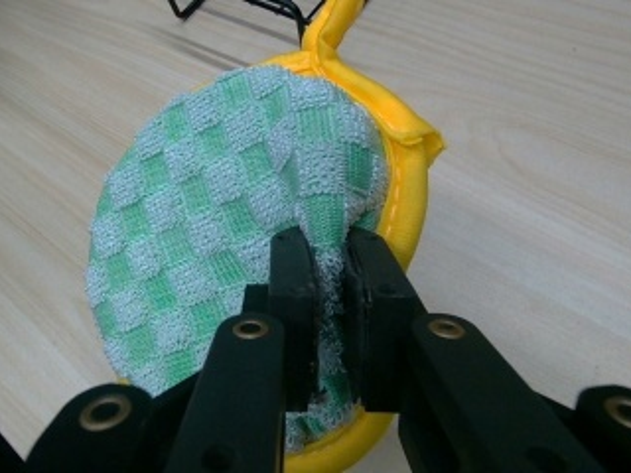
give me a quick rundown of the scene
A black two-finger gripper is at a round, checkered green and grey-blue textile pad with yellow trim, and the fabric is bunched up between the fingers. It's on a light wood-grain surface. Part of a thin black wire-like object shows at the top edge.
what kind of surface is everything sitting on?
A pale surface with a wood-grain look.
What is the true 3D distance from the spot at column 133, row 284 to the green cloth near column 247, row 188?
Around 48 millimetres.
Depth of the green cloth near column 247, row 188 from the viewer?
Around 109 millimetres.
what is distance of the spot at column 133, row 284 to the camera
Around 125 millimetres.
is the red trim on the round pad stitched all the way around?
The trim is yellow, not red, and part of the edge is hidden so I can't confirm it goes all the way around.
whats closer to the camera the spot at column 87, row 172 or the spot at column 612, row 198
The spot at column 612, row 198.
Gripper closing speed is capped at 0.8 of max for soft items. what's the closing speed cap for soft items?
0.8 of max
